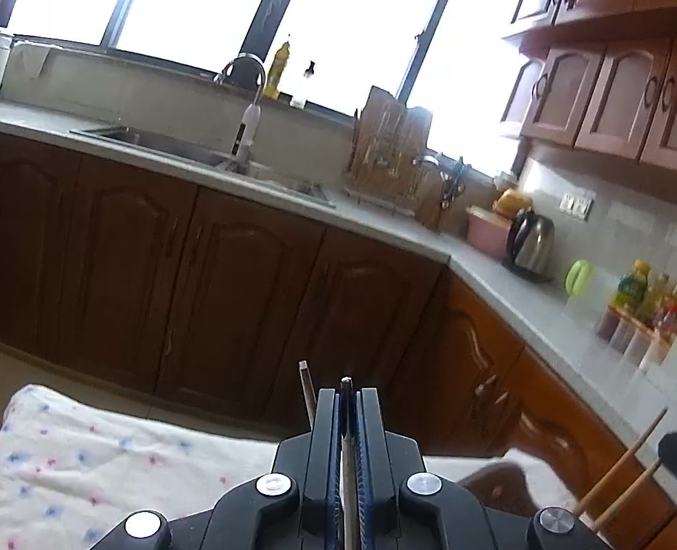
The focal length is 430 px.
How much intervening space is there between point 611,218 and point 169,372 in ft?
5.126

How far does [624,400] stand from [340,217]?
2.625 feet

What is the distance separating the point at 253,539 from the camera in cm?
6.5

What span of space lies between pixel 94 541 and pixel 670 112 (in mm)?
1289

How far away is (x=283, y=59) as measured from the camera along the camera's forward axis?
1.443 meters

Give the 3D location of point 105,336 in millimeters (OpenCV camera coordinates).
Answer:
(-707, 179, 1138)

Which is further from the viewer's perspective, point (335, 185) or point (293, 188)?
point (335, 185)

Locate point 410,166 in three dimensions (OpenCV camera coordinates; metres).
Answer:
(0.253, -0.385, 1.461)

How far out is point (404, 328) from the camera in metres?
1.252

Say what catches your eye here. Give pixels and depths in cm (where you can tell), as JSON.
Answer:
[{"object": "thin metal utensil", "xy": [350, 519]}, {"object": "flower-print cloth", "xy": [65, 484], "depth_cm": 24.3}]

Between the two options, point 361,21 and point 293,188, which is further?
point 361,21

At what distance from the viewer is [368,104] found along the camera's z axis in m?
1.470

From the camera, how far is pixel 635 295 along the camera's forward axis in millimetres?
1006

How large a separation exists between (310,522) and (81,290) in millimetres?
1249

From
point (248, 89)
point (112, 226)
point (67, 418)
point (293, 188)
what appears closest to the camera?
point (67, 418)

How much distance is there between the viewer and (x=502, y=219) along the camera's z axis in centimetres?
149.4

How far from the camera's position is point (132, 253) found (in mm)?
1062

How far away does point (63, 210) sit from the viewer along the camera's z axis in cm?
98.4
